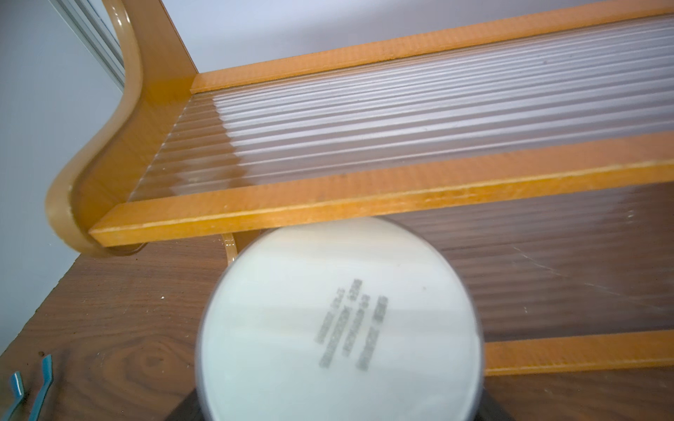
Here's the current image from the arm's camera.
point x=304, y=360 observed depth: 6.2cm
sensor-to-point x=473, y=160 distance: 8.2cm
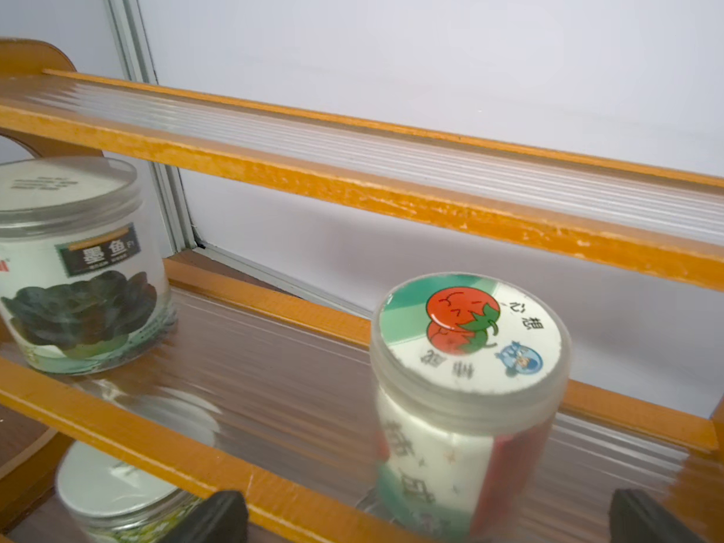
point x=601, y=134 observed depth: 32.3cm
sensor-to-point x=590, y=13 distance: 30.0cm
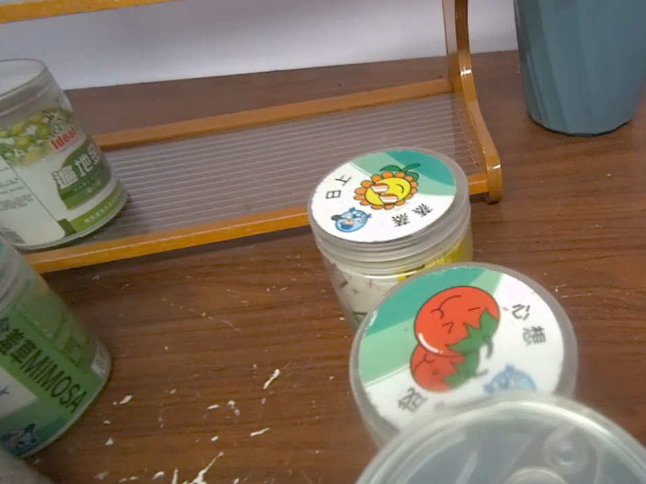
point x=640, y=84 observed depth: 34.6cm
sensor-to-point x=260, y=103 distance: 60.1cm
